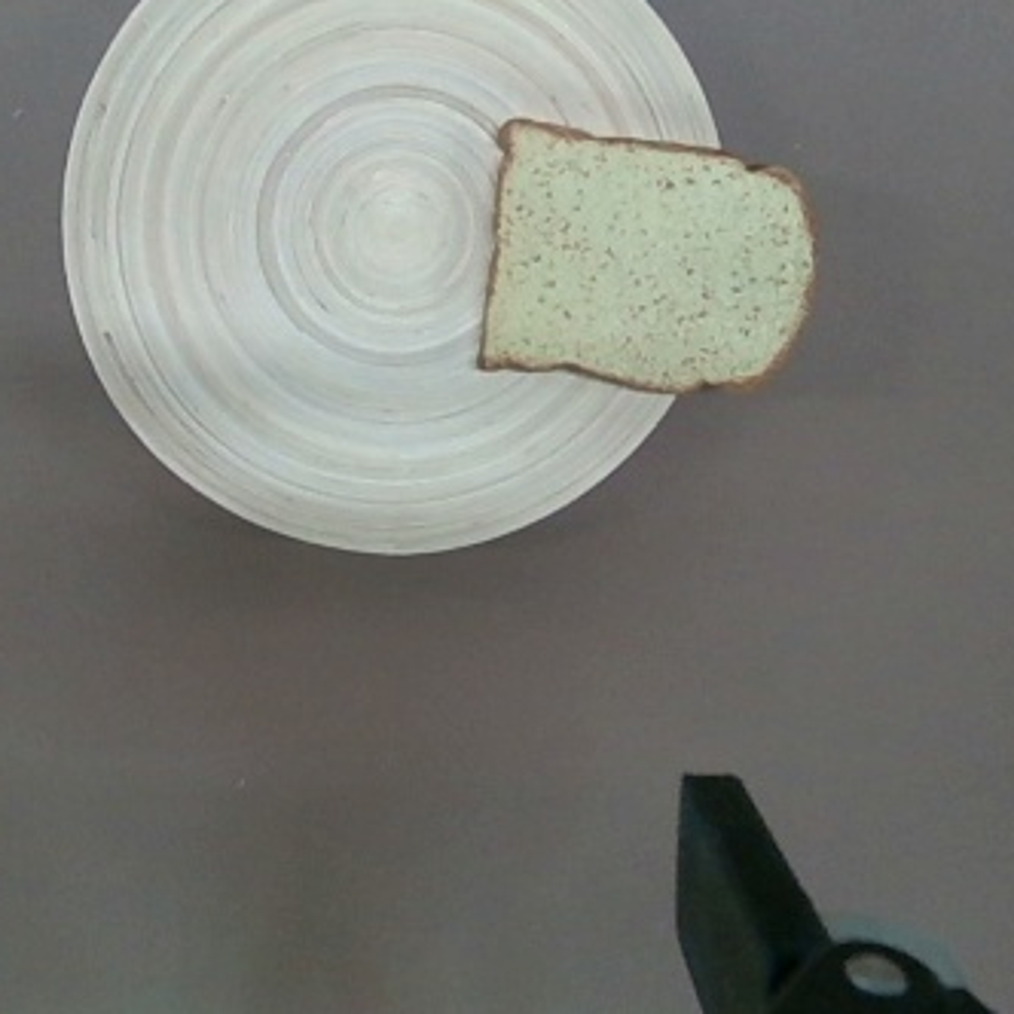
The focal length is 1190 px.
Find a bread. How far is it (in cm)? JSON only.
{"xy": [655, 261], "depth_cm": 52.2}
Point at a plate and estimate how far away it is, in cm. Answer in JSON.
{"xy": [282, 160], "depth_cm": 55.1}
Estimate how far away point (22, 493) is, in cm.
58.9
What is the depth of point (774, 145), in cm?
56.5
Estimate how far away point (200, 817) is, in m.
0.63
